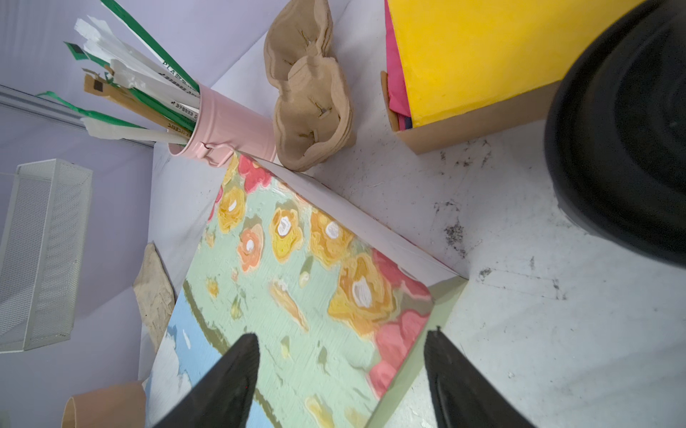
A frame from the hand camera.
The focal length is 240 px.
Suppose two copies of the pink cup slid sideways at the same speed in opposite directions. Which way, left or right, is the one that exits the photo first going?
left
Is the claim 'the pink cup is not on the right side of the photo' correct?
yes
